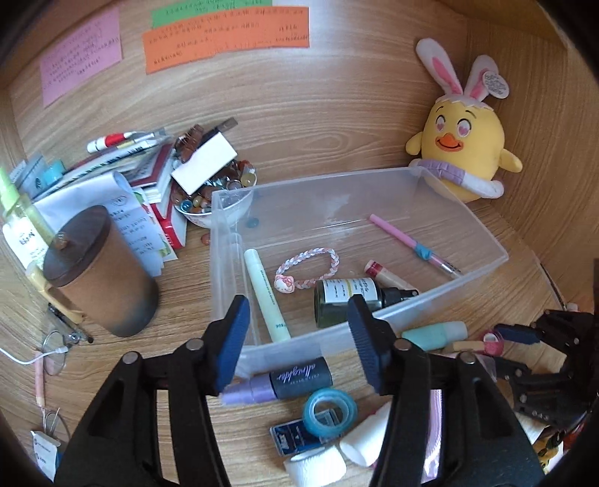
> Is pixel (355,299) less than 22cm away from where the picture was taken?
Yes.
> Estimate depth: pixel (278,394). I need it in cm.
14.0
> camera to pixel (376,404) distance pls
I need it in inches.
5.8
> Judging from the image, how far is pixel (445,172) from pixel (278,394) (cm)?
32.3
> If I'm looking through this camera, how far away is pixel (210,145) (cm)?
21.5
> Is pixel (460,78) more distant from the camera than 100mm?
Yes.
